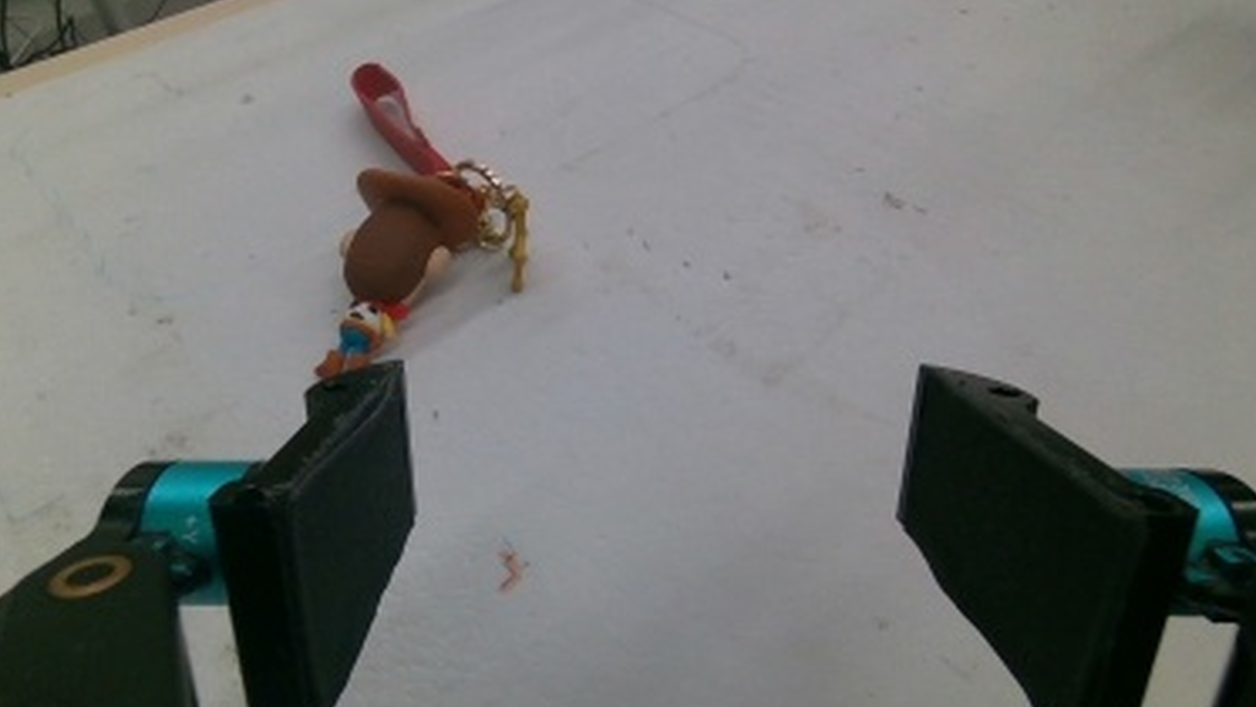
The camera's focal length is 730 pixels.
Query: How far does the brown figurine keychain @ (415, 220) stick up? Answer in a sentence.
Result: I'd say 3.2 centimetres.
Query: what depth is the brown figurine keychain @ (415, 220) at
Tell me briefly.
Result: Maybe 23.0 centimetres.
